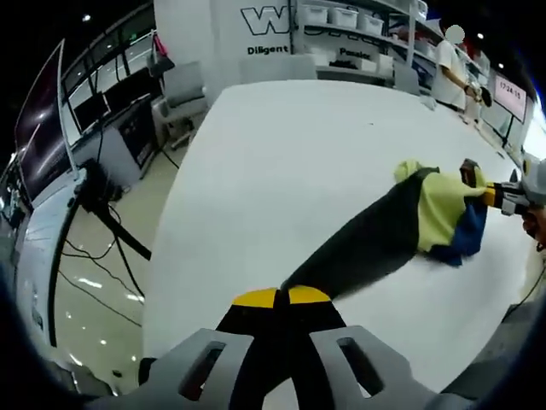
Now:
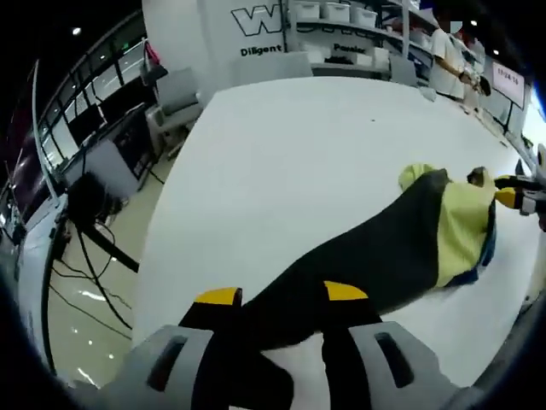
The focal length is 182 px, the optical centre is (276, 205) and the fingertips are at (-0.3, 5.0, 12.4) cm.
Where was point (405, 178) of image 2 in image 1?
[399, 172]
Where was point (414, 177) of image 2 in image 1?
[407, 171]
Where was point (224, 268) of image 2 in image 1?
[232, 254]
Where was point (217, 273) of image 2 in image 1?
[226, 259]
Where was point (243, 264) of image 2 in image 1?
[249, 249]
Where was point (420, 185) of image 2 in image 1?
[410, 179]
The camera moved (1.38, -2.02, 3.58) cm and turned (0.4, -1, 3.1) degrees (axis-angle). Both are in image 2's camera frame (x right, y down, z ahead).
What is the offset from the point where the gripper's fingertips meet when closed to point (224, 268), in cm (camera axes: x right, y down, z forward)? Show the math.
In image 1: (232, 254)
Lens distortion: too large to triangulate
Depth by eye ≈ 19.0 cm
Right of the camera ≈ -5.9 cm
Down from the camera ≈ 7.1 cm
Offset = (right, down, depth) - fingertips = (-5.9, 7.1, 19.0) - (-0.3, 5.0, 12.4) = (-5.6, 2.1, 6.6) cm
Would closing now pinch that exact spot? no
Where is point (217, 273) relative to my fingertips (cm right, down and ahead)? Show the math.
In image 1: (226, 259)
Lens distortion: too large to triangulate
Depth by eye ≈ 18.6 cm
Right of the camera ≈ -6.6 cm
Down from the camera ≈ 7.7 cm
Offset = (right, down, depth) - fingertips = (-6.6, 7.7, 18.6) - (-0.3, 5.0, 12.4) = (-6.3, 2.7, 6.2) cm
Would closing now pinch that exact spot? no
